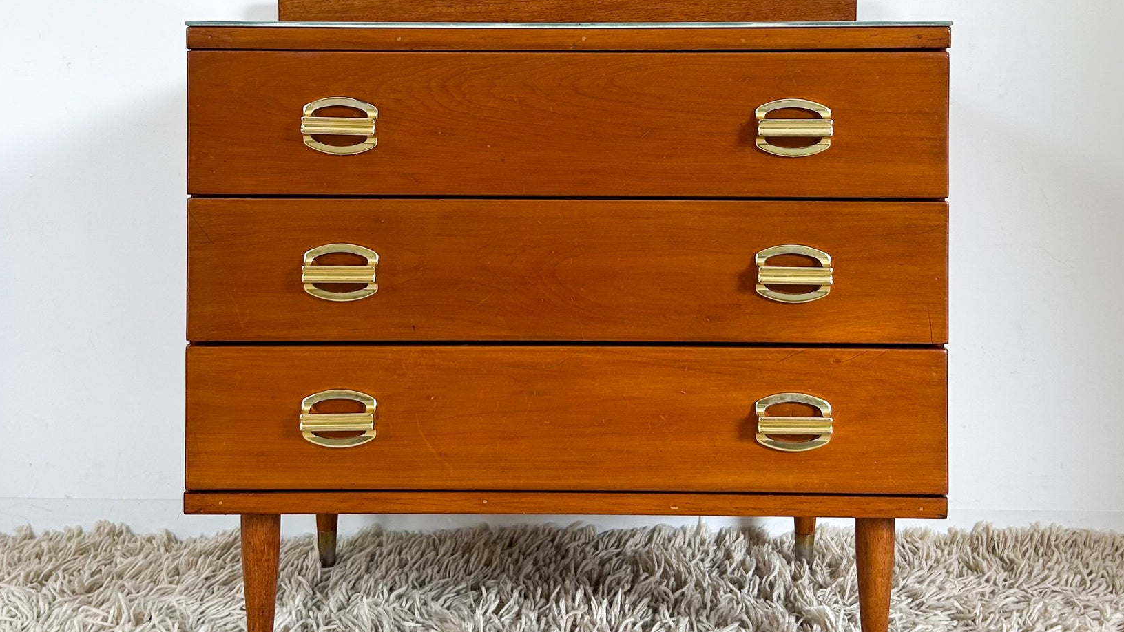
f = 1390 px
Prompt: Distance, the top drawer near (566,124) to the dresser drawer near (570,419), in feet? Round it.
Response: Roughly 1 ft

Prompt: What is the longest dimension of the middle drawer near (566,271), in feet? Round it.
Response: Roughly 3 ft

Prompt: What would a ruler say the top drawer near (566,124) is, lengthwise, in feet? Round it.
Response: Roughly 3 ft

